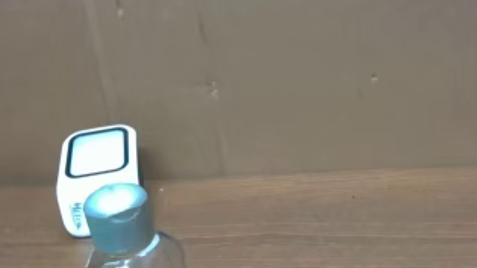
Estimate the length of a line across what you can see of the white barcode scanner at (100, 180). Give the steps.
Actual size ≈ 9.0 cm
Opposite edges: (57, 184), (138, 177)
Size in the image = √((138 - 57)² + (184 - 177)²) = 81 px
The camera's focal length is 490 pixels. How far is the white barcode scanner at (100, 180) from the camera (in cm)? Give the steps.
Depth = focal length · actual size / size in the image = 490 · 9.0 / 81 = 54.4 cm
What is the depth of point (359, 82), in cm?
56.9
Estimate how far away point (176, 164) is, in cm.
66.9
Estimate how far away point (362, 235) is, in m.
0.480
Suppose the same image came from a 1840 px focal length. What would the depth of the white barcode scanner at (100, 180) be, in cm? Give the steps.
Depth = focal length · actual size / size in the image = 1840 · 9.0 / 81 = 204.4 cm
